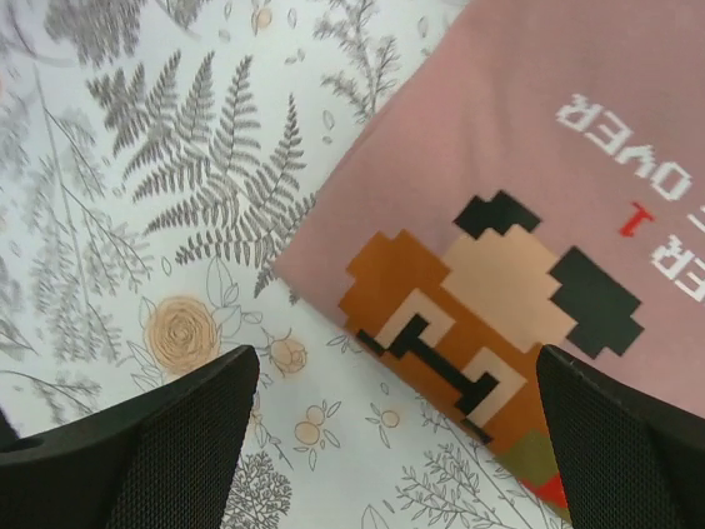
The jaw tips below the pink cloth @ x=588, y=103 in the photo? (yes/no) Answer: yes
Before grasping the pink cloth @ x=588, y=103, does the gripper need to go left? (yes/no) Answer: no
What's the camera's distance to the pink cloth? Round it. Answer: 18 centimetres
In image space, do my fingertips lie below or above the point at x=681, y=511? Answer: above
